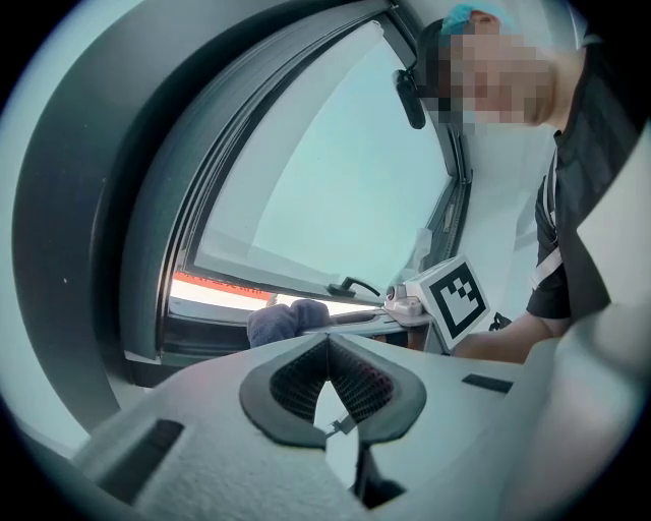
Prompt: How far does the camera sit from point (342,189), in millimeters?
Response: 352 millimeters

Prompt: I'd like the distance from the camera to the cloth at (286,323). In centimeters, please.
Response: 13.6 centimeters

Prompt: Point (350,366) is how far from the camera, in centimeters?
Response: 7.8 centimeters

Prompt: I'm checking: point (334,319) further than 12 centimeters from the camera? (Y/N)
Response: Y

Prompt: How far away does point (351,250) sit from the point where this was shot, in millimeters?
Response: 457 millimeters

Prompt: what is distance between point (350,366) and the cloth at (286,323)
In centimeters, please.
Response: 7.7 centimeters

